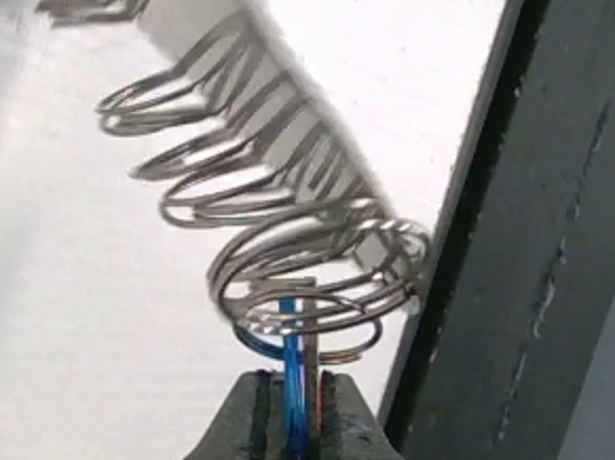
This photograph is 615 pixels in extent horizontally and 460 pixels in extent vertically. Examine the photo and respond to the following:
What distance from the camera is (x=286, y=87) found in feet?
0.88

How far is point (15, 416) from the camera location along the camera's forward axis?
0.763 feet

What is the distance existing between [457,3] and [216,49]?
3.98 inches

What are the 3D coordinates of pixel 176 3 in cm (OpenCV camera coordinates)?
(-3.3, -5.7, 23.6)

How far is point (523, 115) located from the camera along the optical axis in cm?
36.0

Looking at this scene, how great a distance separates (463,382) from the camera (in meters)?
0.38

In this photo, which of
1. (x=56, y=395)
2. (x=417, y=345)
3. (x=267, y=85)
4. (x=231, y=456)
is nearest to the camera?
(x=231, y=456)

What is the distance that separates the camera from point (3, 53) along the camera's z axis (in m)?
0.21

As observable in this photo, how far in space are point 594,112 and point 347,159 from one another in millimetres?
150

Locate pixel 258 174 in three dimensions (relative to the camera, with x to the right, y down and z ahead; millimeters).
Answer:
(-14, -16, 269)

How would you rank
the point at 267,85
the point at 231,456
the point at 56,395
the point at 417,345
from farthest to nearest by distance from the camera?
the point at 417,345 → the point at 267,85 → the point at 56,395 → the point at 231,456

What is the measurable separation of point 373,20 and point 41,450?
0.16m

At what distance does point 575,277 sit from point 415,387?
107 millimetres

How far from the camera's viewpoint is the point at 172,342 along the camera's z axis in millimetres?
262

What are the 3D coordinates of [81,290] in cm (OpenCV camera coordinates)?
(-5.8, 1.6, 23.7)

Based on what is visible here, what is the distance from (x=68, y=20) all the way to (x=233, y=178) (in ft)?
0.22

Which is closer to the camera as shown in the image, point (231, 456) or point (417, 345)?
point (231, 456)

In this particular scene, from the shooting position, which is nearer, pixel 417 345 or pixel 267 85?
pixel 267 85

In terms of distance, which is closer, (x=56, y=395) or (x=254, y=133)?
(x=56, y=395)

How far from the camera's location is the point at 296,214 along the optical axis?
28.3 cm

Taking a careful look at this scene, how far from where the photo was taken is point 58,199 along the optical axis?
0.743 feet

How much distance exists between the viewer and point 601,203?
16.29 inches

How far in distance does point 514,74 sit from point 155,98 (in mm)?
171
